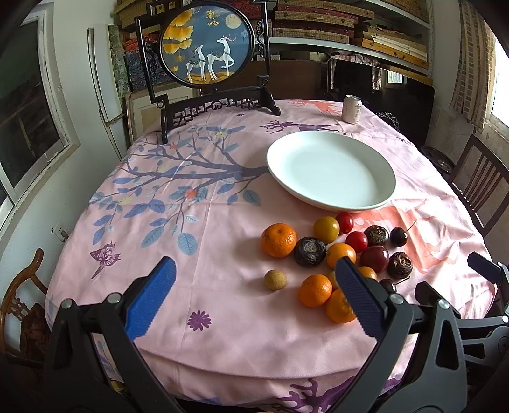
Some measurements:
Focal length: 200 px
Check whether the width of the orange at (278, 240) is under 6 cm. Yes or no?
yes

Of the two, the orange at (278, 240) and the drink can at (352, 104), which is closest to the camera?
the orange

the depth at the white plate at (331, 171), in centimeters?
about 35.7 cm

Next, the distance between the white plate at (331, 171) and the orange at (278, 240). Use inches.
about 8.1 in

